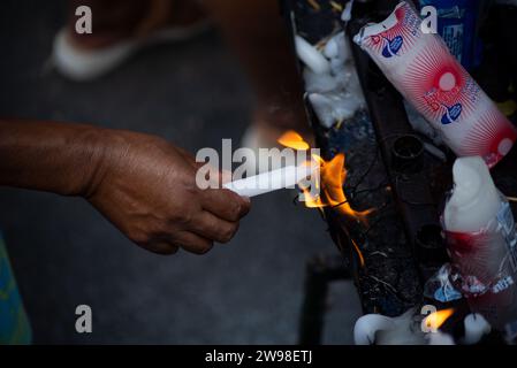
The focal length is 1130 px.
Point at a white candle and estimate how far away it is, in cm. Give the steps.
Pixel: (272, 181)
Edges: (225, 188), (317, 168)
Size in the image = sqrt((317 - 225)^2 + (188 - 168)^2) = 94 px
Actual size: about 8.4 cm
Depth = focal length * actual size / size in the image = 1130 * 8.4 / 94 = 101.0 cm
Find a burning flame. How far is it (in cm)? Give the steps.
Pixel: (326, 181)
Edges: (289, 131), (363, 221)
Size in the image = sqrt((363 - 289)^2 + (221 - 131)^2) = 117 px
Actual size: about 10.7 cm
Depth = focal length * actual size / size in the image = 1130 * 10.7 / 117 = 103.3 cm
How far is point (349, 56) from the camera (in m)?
1.12
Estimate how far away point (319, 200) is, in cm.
103.1
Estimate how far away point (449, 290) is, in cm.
93.8
